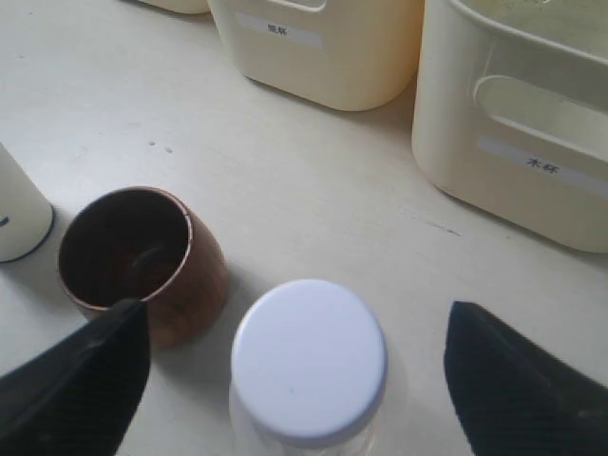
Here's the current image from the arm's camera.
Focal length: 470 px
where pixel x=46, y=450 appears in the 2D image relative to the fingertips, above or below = below
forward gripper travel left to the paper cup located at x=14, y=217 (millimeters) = 168
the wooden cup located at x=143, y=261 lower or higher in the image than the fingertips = higher
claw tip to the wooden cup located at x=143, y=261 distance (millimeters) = 179
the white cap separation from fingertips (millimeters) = 8
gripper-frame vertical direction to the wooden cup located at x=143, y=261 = down
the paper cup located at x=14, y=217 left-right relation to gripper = left
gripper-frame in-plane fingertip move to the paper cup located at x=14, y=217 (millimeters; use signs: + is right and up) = (-172, -33)
